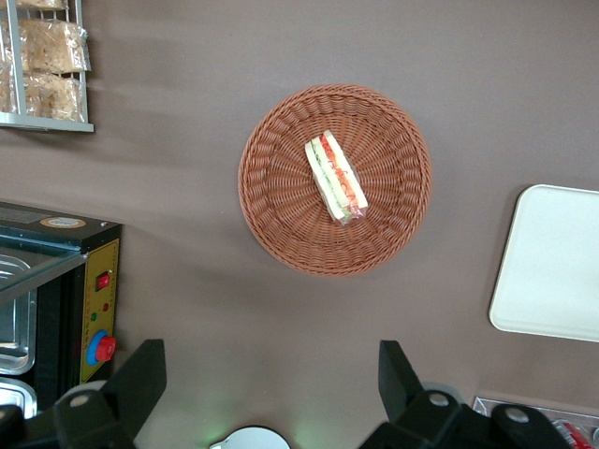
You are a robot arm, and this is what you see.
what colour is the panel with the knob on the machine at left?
yellow

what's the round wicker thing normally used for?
It's normally used for holding or serving food like bread or fruit.

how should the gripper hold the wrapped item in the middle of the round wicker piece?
gently, without squeezing it

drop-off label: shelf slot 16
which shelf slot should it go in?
slot 16

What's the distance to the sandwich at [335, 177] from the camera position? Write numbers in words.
fifty-one centimetres

